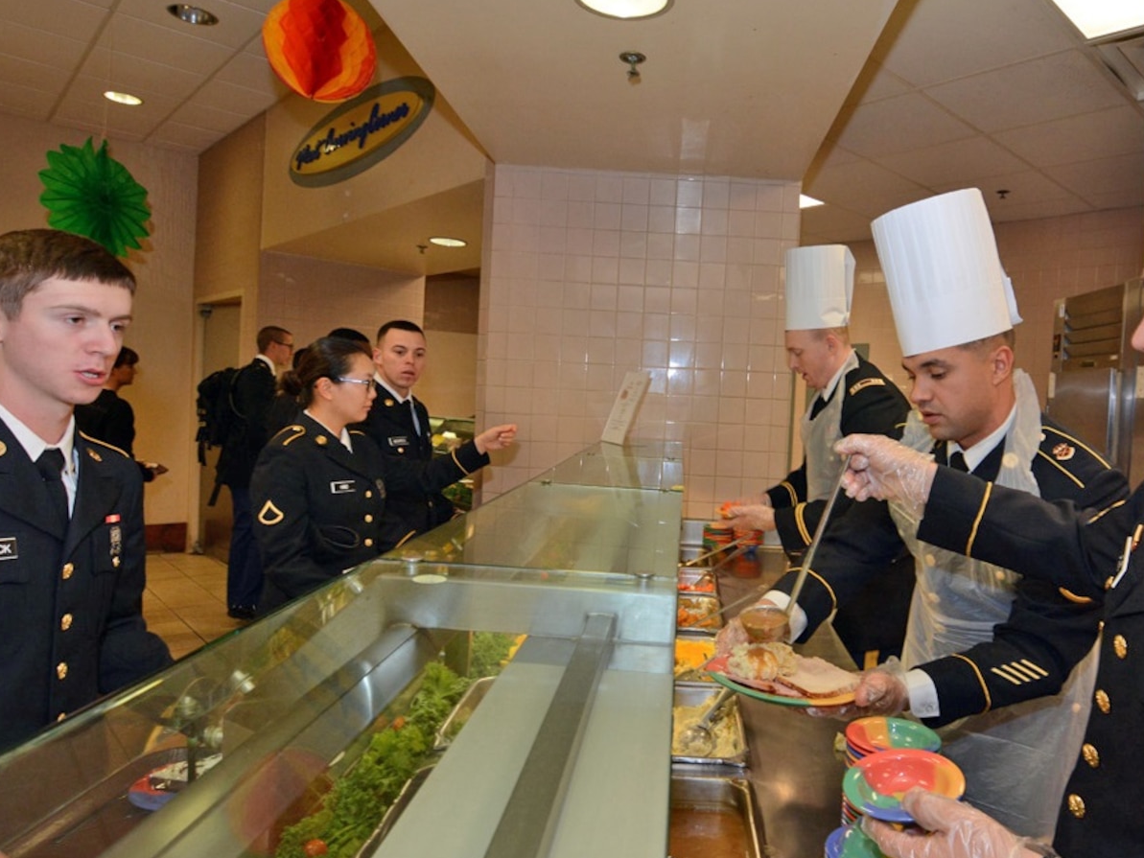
Question: What is the distance between the camera and the food tray near (x=726, y=856)?
Answer: The depth is 1.50 m.

Question: Guess how far the chef wearing tall white hat near (x=993, y=449) is from the lens.
Answer: Roughly 1.73 m from the viewpoint.

Question: Looking at this photo, what's the depth of the colorful plastic plate near (x=766, y=695)?
Answer: 1.46 m or so.

Question: How much farther away does the white chef hat near (x=944, y=272) sit than the clear plastic glove near (x=962, y=856)?
Answer: Depth difference is 0.74 m.

Question: Give the 3D distance separating pixel (x=533, y=639) and the colorful plastic plate near (x=766, y=695).
Answer: Just about 0.42 m.

Question: how far away is pixel (x=941, y=229) from the camera in this shot
Answer: About 1.81 m.

Question: Please report the distance between the lens and pixel (x=533, y=639).
Answer: Looks like 1.19 m.

